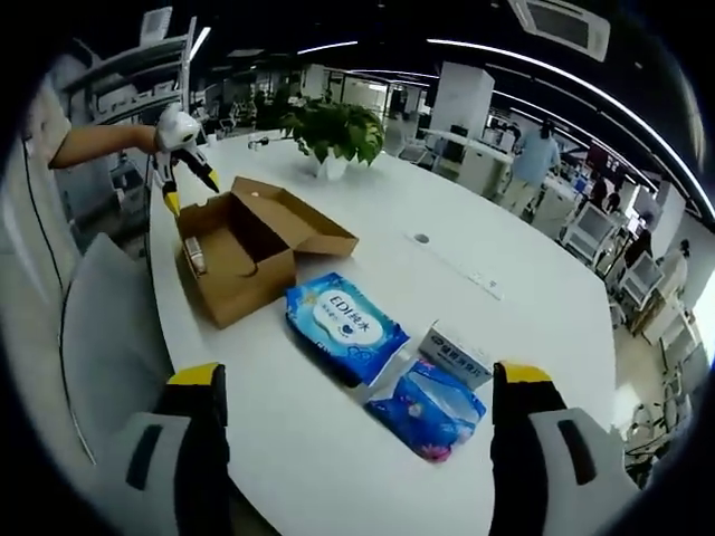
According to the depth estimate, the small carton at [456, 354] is 0.3 m from the camera.
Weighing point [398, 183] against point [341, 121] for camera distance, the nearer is point [341, 121].
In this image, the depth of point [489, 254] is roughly 0.6 m.
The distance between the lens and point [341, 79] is 4.9 m.
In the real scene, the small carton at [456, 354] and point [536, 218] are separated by 2.9 m, point to point.
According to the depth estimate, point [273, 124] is 2.5 m from the camera.
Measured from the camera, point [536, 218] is 2.2 m away.
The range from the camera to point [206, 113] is 4.0 m.
